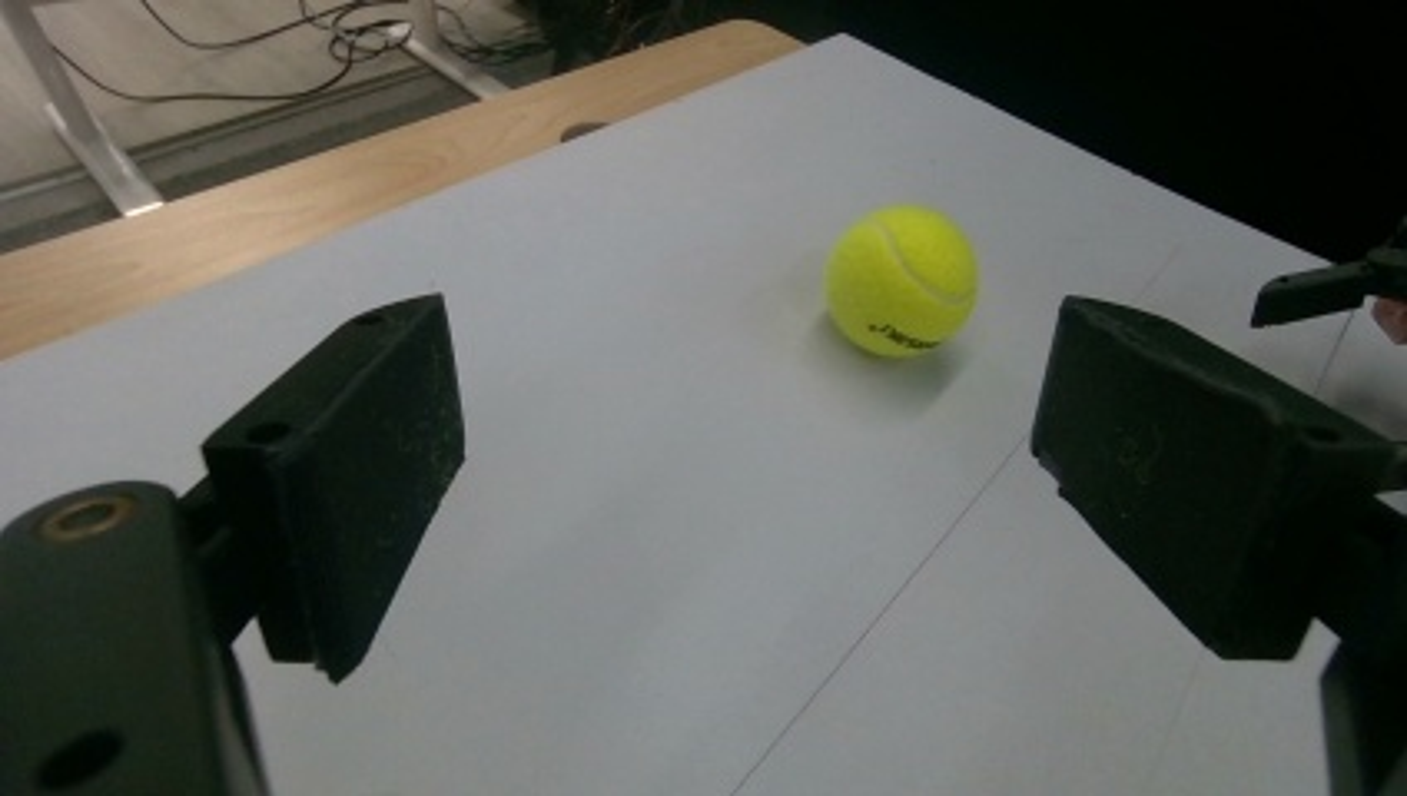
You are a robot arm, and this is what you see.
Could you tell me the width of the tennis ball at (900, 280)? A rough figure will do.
~6 centimetres
